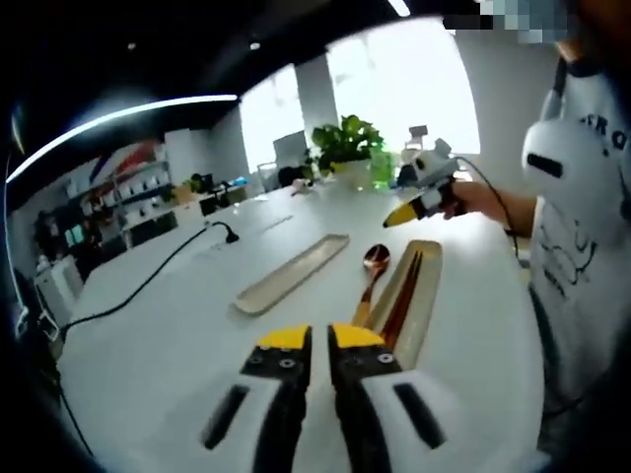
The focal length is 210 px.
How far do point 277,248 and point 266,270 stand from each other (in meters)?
0.09

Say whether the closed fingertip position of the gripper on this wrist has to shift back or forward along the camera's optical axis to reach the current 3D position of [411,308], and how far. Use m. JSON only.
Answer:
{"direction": "forward", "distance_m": 0.069}

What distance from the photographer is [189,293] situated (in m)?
0.28

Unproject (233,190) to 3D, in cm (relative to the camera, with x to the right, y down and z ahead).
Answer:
(-142.4, -70.8, 306.4)

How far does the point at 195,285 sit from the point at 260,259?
0.13 metres

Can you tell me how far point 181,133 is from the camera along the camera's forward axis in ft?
12.60

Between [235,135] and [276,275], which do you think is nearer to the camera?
[276,275]

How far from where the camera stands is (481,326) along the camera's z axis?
14.1 cm

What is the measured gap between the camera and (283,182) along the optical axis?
179.3 centimetres

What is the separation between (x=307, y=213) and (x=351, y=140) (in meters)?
0.49

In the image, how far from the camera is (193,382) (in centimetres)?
12.8

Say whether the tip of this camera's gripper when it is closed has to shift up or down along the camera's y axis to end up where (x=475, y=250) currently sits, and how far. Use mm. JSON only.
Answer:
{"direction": "up", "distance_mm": 24}

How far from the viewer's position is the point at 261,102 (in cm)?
326.9

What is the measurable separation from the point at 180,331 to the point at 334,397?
204mm

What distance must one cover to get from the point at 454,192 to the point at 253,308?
1.179ft

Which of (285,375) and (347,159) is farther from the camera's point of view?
(347,159)

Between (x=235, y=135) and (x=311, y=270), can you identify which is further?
(x=235, y=135)

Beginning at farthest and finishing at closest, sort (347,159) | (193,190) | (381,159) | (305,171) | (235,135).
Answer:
(235,135)
(193,190)
(305,171)
(347,159)
(381,159)

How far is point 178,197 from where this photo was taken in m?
2.33

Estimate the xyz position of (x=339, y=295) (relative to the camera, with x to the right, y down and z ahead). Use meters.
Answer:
(0.022, 0.073, 0.242)

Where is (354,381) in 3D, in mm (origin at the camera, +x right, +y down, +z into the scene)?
(12, 55, 62)

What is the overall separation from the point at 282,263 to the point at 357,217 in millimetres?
255

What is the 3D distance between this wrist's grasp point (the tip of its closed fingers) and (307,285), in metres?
0.15

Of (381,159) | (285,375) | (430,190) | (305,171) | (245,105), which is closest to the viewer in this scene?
(285,375)

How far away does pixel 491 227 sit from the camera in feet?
1.09

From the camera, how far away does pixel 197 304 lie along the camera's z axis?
0.25 metres

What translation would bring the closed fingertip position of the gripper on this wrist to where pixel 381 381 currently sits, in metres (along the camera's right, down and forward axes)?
(0.024, 0.003, -0.065)
